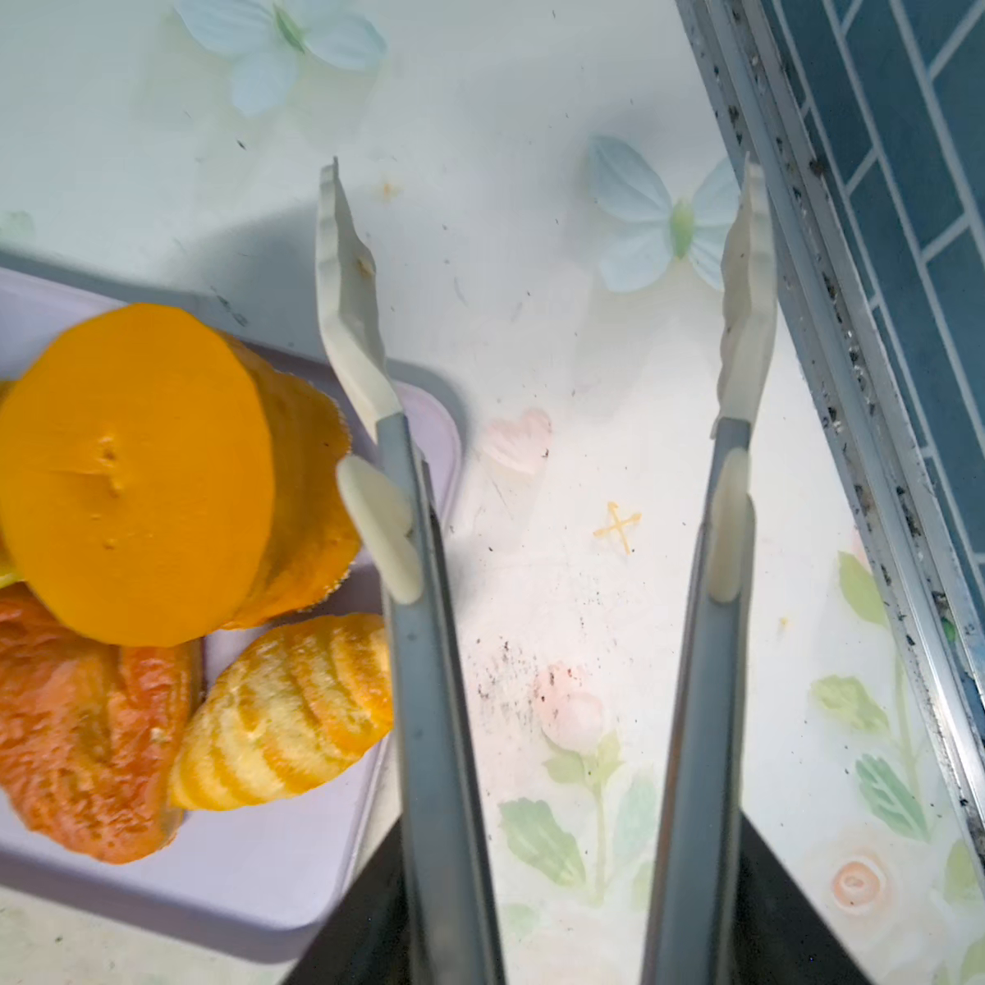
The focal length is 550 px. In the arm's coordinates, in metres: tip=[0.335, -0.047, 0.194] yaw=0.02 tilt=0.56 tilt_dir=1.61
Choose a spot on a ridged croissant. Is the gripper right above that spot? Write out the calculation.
Ridged croissant: pixel (299, 709)
Where the gripper would land: (561, 657)
Gap right in the image ≈ -0.107 m
Gap up in the image ≈ -0.011 m
Image right, in the arm's axes = (cos(yaw), sin(yaw)) = (cos(0.02), sin(0.02)) = (1.000, 0.020)
Image up, in the arm's axes = (-sin(yaw), cos(yaw)) = (-0.020, 1.000)
Move = gap right * image right + gap up * image up = -0.107 * (1.000, 0.020) + (-0.011) * (-0.020, 1.000) = (-0.107, -0.013) m
Goal = tip + move = (0.335, -0.047) + (-0.107, -0.013) = (0.228, -0.060) m
Length of the move = sqrt((-0.107)^2 + (-0.013)^2) = 0.108 m
Lined up (within 0.02 m)? 0.108 >= 0.02, so no
